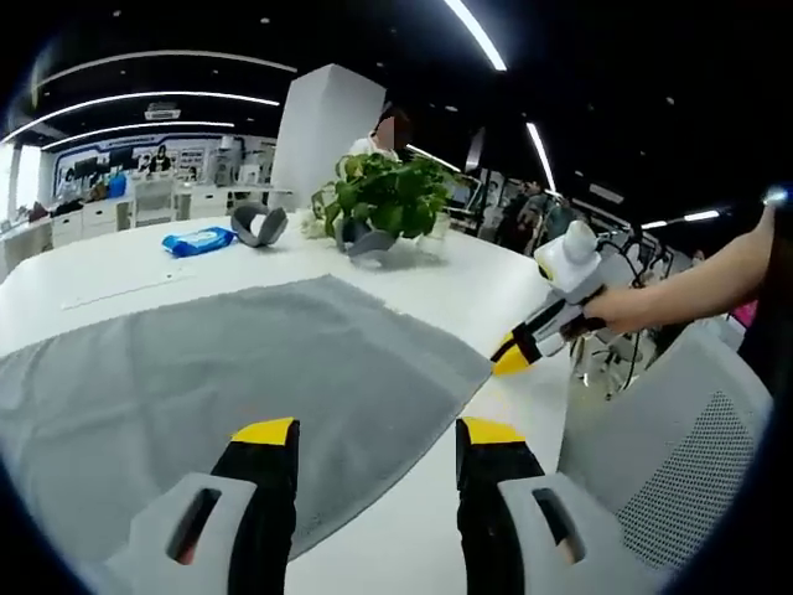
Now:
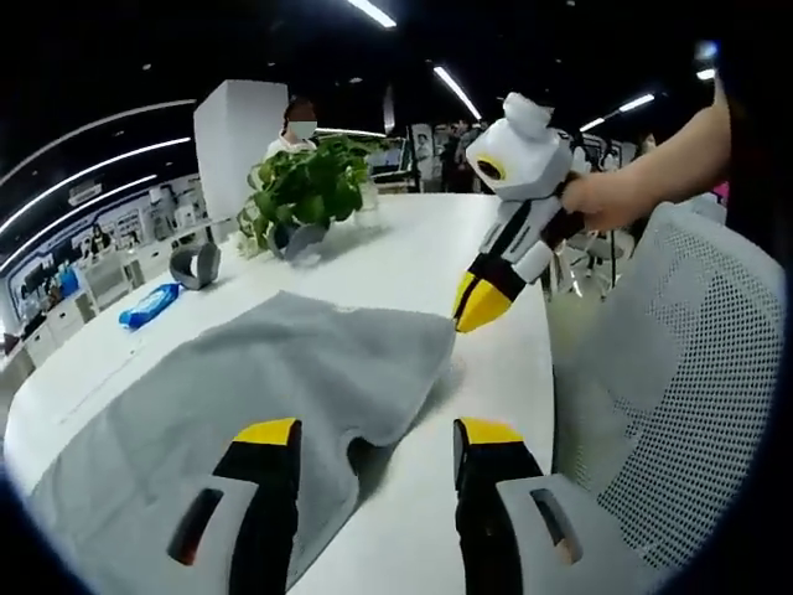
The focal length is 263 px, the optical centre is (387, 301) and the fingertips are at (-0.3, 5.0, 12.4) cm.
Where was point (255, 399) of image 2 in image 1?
[292, 368]
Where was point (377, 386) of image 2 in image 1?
[412, 395]
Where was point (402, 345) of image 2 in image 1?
[440, 363]
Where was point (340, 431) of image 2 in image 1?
[369, 425]
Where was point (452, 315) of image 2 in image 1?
[489, 357]
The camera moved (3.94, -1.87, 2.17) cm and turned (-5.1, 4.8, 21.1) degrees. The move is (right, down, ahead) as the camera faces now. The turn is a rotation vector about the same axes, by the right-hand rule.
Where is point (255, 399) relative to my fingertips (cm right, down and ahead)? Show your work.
Same point in image 1: (292, 368)
Lens distortion: too large to triangulate
Depth by eye: about 22.1 cm
Right of the camera: about -12.8 cm
Down from the camera: about 9.6 cm
From the fingertips = (right, down, depth) - fingertips = (-12.8, 9.6, 22.1) - (-0.3, 5.0, 12.4) = (-12.5, 4.6, 9.7) cm
Is that point where the fingertips would close? no
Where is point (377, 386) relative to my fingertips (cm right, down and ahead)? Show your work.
Same point in image 1: (412, 395)
Lens distortion: too large to triangulate
Depth by eye: about 23.1 cm
Right of the camera: about -0.9 cm
Down from the camera: about 7.7 cm
From the fingertips = (right, down, depth) - fingertips = (-0.9, 7.7, 23.1) - (-0.3, 5.0, 12.4) = (-0.6, 2.7, 10.7) cm
Is that point where the fingertips would close? no
